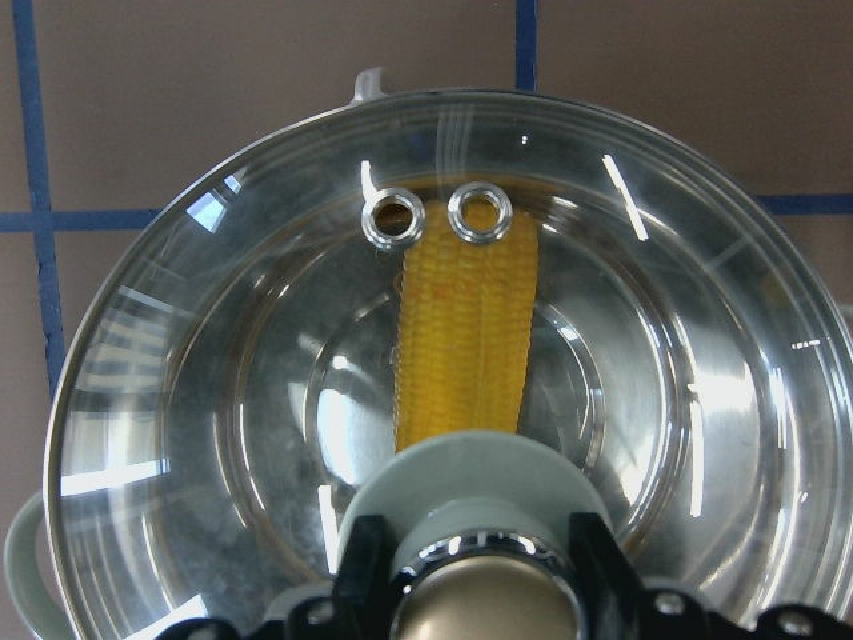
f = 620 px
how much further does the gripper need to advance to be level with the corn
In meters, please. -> 0.07 m in the pointing direction.
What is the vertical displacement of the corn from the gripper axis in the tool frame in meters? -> Around 0.04 m up, I think.
